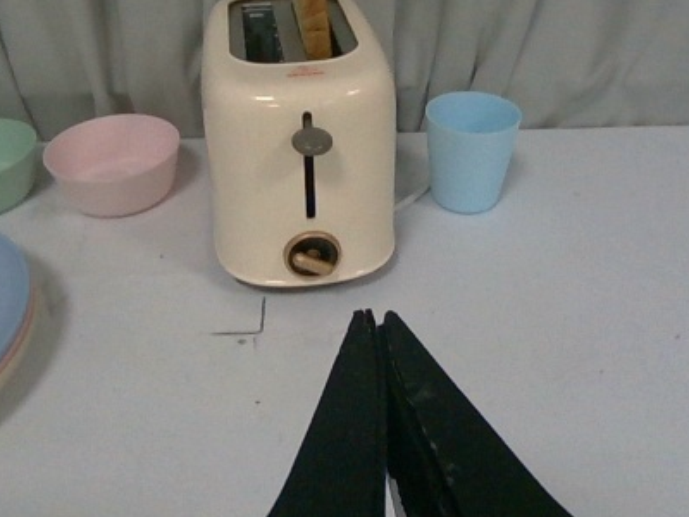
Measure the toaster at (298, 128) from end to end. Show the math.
Physical span ~ 18.9 cm
Edges: (298, 30), (298, 286)
Span in pixels = 286 - 30 = 256 px
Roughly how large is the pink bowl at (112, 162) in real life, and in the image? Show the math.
Physical span ~ 11.2 cm
Edges: (45, 165), (174, 165)
Span in pixels = 174 - 45 = 129 px
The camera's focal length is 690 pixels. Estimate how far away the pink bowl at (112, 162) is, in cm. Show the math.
Depth = focal length * physical span / span in pixels = 690 * 11.2 / 129 = 59.9 cm
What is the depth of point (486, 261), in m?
0.53
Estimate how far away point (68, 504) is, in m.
0.36
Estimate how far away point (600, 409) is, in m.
0.41
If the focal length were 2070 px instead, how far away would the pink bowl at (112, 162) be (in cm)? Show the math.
Depth = focal length * physical span / span in pixels = 2070 * 11.2 / 129 = 179.7 cm
